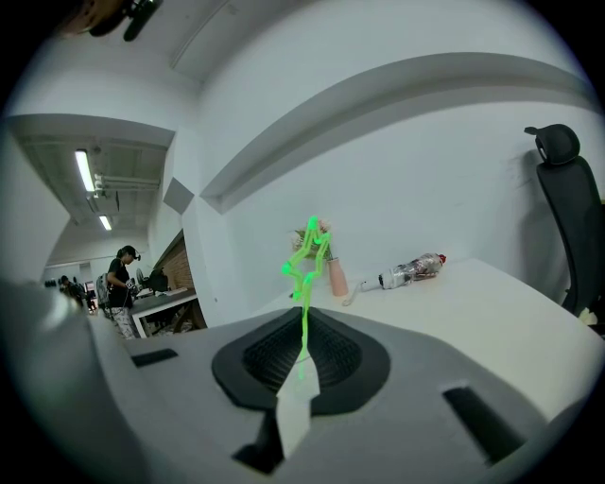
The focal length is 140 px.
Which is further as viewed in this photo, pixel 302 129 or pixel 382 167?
pixel 302 129

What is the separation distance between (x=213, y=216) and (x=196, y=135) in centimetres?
74.8

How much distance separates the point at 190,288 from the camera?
1475mm

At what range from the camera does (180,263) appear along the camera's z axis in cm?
177.8

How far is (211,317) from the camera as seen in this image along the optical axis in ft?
2.94

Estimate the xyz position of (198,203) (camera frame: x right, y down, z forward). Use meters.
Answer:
(-0.744, -0.245, 0.859)

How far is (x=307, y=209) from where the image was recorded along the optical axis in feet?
2.08

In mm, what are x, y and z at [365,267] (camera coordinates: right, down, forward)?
(243, 113, 530)

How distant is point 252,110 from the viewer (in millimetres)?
552

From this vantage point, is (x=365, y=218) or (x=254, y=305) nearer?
(x=365, y=218)

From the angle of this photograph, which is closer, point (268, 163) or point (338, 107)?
point (338, 107)

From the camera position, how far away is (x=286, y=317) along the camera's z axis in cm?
9.4

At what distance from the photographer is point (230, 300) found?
88.5 cm

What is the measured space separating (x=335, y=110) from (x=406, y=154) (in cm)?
35.3

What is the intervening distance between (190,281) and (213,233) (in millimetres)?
1290

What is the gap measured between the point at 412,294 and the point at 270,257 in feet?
2.16

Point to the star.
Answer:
(307,250)

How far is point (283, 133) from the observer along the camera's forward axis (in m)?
0.58
